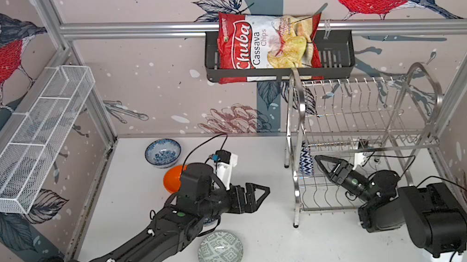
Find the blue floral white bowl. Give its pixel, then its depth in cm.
(163, 152), 117.7 cm
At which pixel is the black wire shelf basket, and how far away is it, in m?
(333, 69), 0.964 m
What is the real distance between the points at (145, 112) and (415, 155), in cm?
90.5
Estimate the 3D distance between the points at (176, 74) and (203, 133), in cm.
26.0
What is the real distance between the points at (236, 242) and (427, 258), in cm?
47.3
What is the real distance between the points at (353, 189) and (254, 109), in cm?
48.8
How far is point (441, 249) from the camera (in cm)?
61.0
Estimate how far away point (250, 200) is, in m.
0.754
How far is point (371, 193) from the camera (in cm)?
86.6
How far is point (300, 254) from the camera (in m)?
0.936
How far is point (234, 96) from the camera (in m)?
1.177
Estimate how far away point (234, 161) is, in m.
0.797
